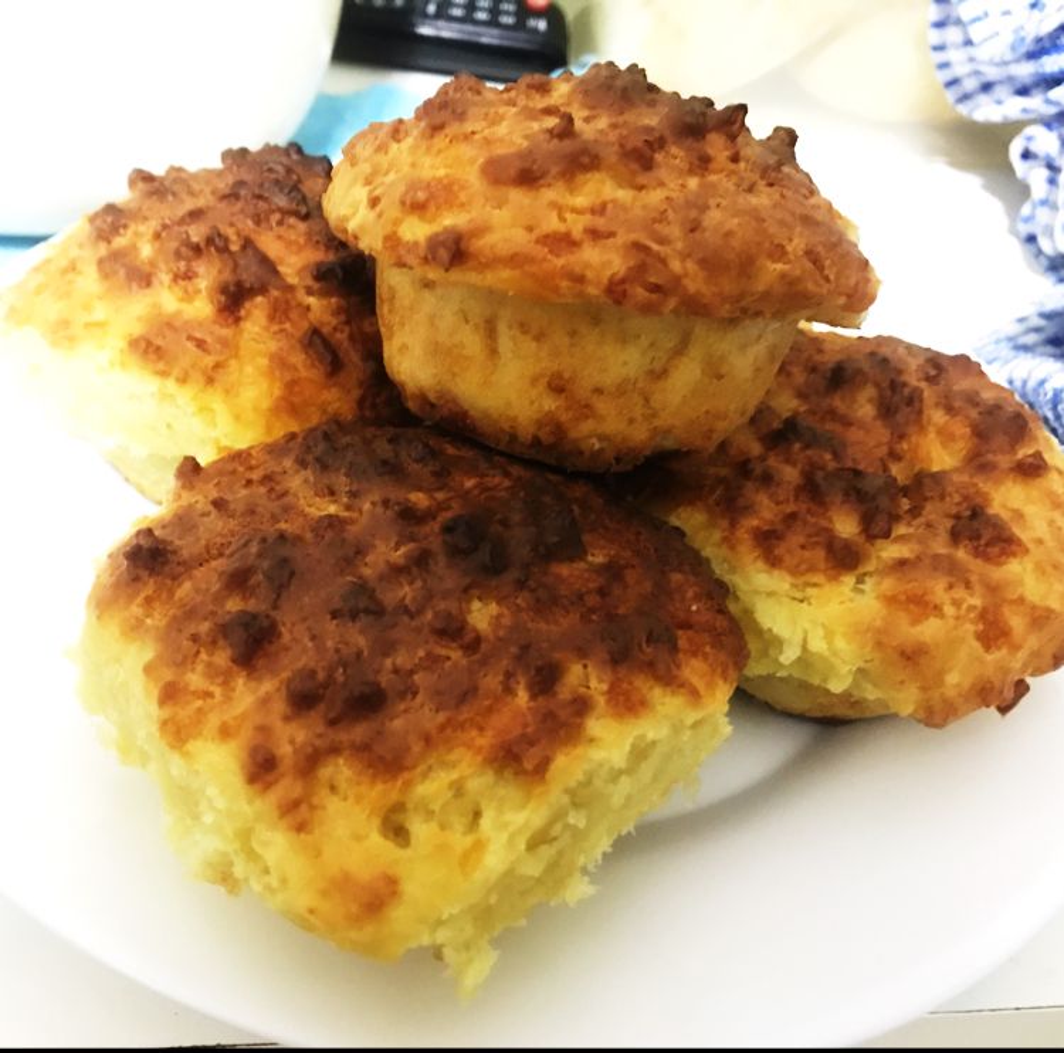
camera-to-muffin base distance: 0.230 m
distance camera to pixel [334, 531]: 0.221 m
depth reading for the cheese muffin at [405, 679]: 0.203 m
